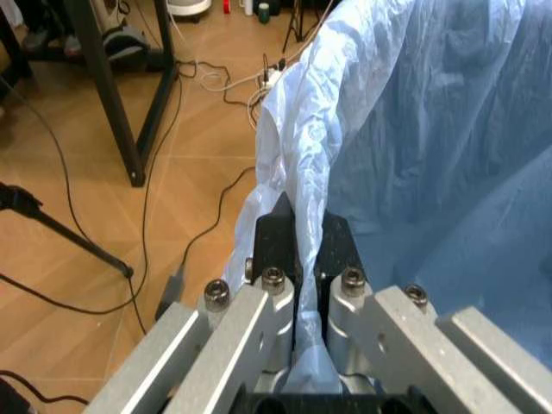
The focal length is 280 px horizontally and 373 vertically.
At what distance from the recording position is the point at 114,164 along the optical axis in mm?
1316

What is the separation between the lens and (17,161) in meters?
1.295

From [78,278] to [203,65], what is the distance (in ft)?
4.029

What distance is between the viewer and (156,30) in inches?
82.10

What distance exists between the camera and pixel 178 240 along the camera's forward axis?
3.629ft

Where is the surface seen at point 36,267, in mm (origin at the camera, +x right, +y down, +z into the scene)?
(-879, 163, 1019)

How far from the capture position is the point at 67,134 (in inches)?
55.92

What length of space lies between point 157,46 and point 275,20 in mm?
912

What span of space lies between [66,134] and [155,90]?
0.495m

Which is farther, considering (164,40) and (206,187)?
(164,40)

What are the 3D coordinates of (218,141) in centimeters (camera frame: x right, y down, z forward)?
(-28.7, -25.6, 142.5)

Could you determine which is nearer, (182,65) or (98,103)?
(98,103)

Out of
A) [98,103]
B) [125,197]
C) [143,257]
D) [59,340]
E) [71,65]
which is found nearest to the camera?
[59,340]

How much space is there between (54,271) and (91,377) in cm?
37.2

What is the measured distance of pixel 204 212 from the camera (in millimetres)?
1184

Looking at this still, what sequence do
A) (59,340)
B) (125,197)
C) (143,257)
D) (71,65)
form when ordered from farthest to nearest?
(71,65), (125,197), (143,257), (59,340)

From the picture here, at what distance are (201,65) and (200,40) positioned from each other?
11.74 inches

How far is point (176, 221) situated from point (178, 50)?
117.8 cm

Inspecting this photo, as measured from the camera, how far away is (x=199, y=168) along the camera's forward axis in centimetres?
132.1

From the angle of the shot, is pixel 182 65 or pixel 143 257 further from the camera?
pixel 182 65

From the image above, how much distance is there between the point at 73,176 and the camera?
1.266m

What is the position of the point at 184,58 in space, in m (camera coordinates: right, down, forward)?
(-0.609, -0.756, 1.863)

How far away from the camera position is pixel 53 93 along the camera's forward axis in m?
1.604
